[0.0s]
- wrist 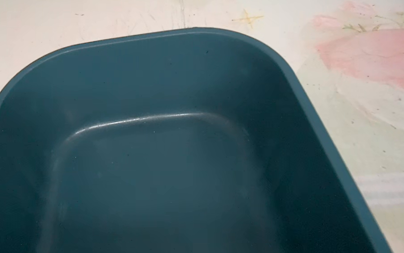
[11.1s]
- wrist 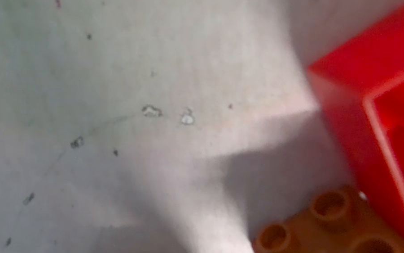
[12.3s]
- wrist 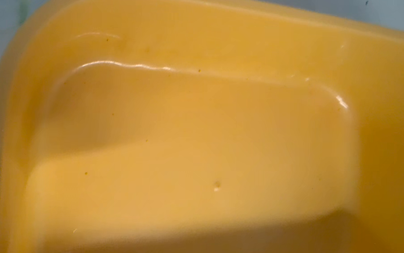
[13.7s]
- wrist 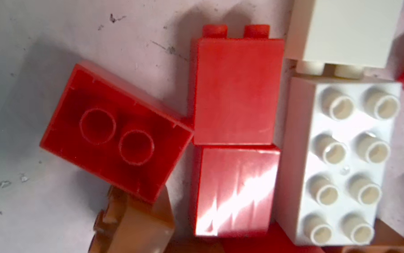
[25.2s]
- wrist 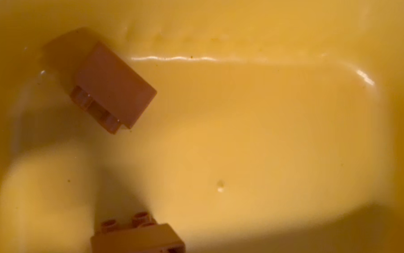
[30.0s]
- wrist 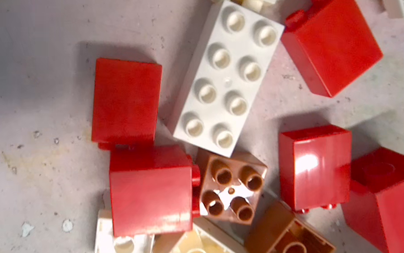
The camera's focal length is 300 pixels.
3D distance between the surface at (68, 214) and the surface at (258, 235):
11 centimeters
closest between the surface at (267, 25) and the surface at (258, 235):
The surface at (267, 25)
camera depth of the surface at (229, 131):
15 centimeters
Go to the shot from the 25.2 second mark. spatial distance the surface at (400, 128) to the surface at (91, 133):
18 centimeters
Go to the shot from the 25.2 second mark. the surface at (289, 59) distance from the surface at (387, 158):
8 centimeters
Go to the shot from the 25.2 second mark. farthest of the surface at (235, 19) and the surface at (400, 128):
The surface at (400, 128)
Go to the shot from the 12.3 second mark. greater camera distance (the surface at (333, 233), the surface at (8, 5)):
The surface at (333, 233)
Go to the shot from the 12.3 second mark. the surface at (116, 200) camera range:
16 centimeters
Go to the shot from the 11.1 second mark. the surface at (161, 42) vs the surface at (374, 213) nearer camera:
The surface at (161, 42)
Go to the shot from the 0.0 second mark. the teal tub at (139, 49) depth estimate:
19 centimeters
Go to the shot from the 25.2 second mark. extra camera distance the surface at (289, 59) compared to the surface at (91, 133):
4 centimeters
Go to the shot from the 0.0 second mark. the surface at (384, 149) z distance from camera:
22 centimeters
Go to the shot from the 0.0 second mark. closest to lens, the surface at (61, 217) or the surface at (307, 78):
The surface at (61, 217)
